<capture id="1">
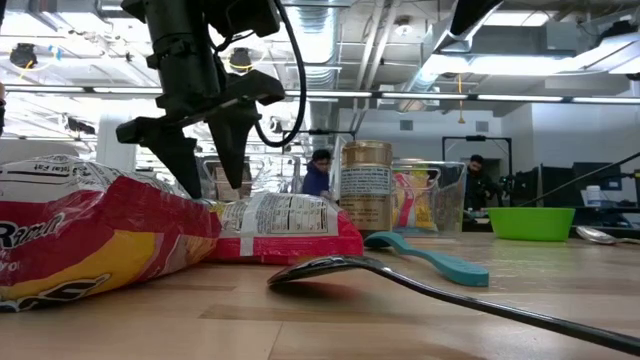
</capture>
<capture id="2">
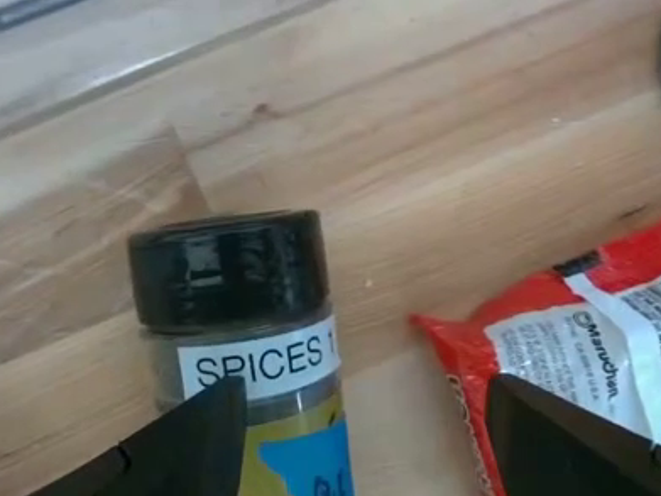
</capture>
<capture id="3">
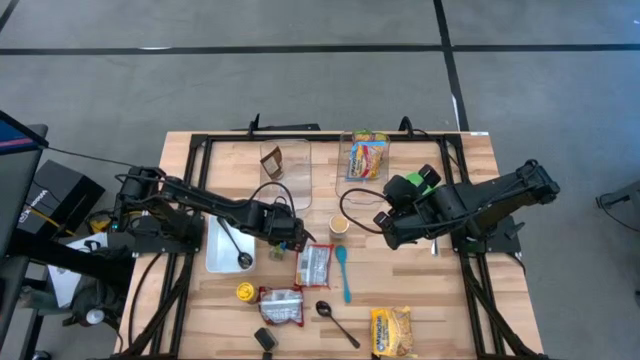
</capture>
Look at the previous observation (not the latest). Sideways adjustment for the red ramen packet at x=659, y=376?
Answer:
7.7 cm to the right, roughly.
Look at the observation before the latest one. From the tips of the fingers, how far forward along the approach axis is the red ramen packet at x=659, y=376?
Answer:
I'd say 2.9 cm.
